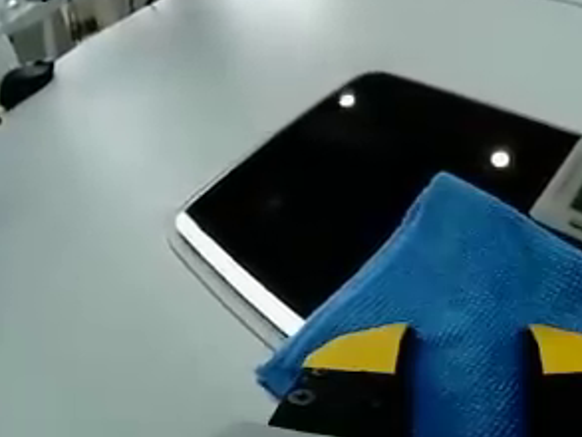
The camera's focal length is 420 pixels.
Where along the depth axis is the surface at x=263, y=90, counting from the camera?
It's 29 cm away.

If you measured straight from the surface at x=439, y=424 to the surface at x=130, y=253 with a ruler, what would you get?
The distance is about 17 cm.

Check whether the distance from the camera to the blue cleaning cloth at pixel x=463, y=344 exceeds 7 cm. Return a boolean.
True

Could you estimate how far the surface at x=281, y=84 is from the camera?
Depth: 29 cm.

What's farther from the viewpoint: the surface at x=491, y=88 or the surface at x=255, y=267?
The surface at x=491, y=88, by depth.

